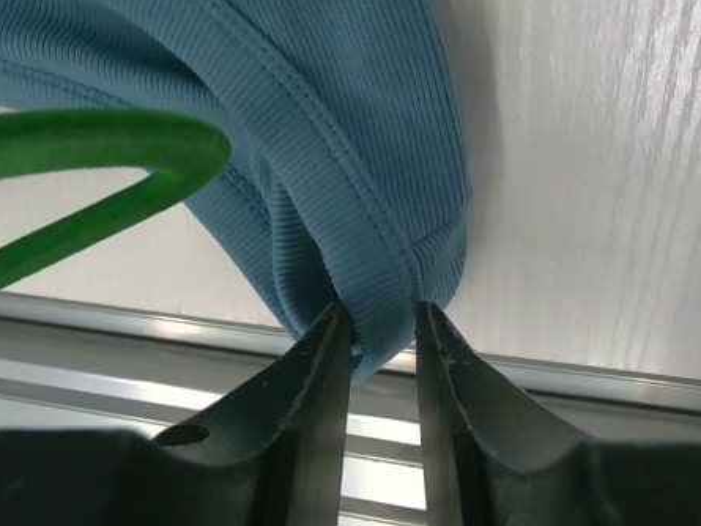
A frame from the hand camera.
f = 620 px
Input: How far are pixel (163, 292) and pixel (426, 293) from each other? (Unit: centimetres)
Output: 9.3 cm
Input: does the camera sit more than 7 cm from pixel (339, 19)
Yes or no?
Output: yes
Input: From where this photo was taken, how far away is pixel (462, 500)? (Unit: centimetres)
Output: 5.8 cm
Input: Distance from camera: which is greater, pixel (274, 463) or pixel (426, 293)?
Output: pixel (426, 293)
